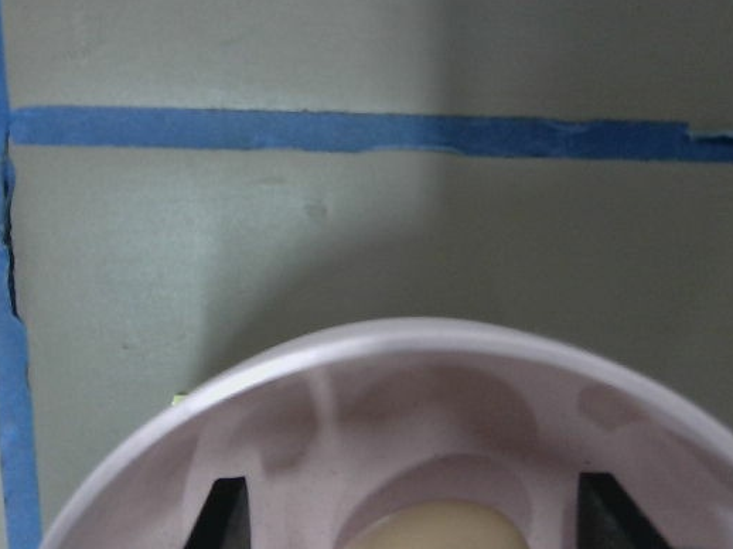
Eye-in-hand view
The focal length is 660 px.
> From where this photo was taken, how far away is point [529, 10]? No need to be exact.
Seen from the camera, point [529, 10] lies at a depth of 160 millimetres.
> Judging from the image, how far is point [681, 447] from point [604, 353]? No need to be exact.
Point [681, 447] and point [604, 353] sit about 29 millimetres from each other.
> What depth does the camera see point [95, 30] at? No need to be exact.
From the viewpoint of this photo, point [95, 30] is 159 millimetres away.
